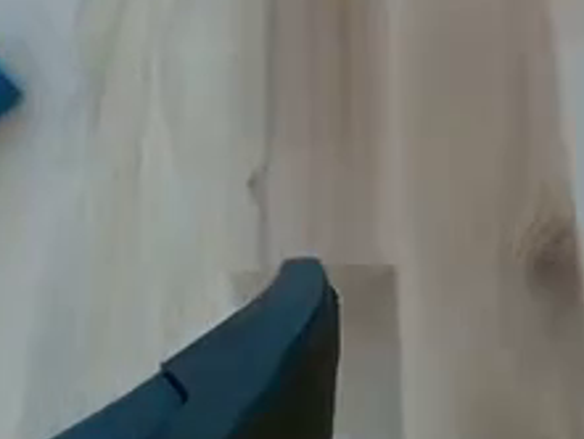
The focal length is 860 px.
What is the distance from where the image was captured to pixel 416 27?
22.4 cm

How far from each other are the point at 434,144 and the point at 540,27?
1.72 inches

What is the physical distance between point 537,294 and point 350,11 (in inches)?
3.61

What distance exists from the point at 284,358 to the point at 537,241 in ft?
0.43

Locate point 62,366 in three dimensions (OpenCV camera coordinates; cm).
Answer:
(-5.2, 3.3, 21.0)

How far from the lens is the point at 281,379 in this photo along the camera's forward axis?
77 millimetres

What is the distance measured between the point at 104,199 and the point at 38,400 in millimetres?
50

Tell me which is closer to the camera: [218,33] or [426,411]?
[426,411]

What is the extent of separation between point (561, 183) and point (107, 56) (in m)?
0.13

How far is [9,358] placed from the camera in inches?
8.39

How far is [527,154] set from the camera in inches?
8.10

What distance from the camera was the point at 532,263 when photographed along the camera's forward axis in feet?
0.65

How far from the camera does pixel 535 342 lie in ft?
0.62

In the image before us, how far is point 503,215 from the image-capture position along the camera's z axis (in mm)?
202

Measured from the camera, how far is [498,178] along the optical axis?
0.20 meters

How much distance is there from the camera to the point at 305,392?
0.283ft

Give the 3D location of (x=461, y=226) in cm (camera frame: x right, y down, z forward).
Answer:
(4.1, 0.2, 20.3)

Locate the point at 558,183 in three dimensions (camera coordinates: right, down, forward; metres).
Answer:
(0.065, -0.009, 0.202)
